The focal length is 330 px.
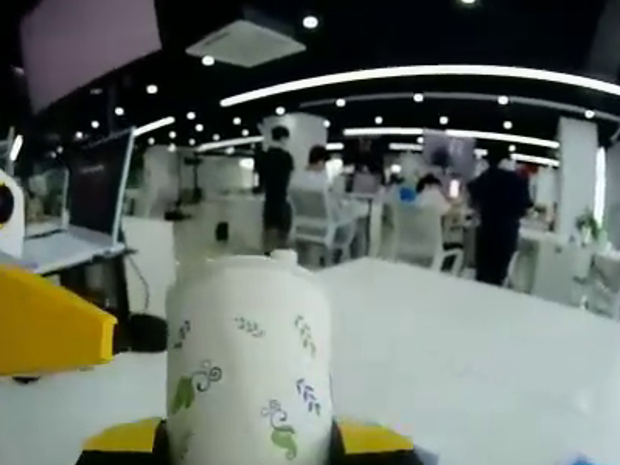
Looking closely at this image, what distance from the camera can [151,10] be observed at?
44.5cm

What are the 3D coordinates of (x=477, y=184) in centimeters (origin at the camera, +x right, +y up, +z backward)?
(135.8, 42.0, -240.0)

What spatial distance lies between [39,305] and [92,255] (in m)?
0.562

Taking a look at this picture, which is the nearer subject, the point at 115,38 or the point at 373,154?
the point at 115,38

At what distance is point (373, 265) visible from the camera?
1.110m

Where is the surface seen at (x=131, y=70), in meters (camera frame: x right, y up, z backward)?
(-0.320, 0.327, -0.514)

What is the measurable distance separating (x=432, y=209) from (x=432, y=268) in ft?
1.496

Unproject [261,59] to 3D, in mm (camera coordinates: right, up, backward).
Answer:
(-465, 2033, -3463)

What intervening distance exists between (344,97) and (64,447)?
19.001 feet

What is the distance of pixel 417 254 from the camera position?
8.518ft

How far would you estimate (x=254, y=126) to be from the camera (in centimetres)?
527.8

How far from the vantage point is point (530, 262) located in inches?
102.35

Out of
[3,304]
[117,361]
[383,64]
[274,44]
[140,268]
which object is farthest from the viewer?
[383,64]

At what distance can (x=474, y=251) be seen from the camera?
2521 mm

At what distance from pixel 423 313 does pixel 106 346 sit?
0.718 m

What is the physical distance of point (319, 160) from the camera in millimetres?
2967

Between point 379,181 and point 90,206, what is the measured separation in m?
3.406

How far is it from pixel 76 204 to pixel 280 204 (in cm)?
296.7

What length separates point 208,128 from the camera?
5.127 meters

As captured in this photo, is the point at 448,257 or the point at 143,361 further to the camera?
the point at 448,257

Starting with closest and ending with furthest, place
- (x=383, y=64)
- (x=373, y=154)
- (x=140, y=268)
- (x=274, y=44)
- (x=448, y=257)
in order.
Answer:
(x=140, y=268) < (x=448, y=257) < (x=274, y=44) < (x=373, y=154) < (x=383, y=64)

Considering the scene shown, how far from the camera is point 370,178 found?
12.169 ft

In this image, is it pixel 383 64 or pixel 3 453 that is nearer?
pixel 3 453
